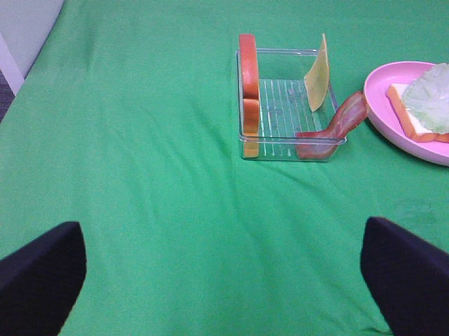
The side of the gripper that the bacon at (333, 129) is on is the right.
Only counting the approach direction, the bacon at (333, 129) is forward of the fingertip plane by 31.8 cm.
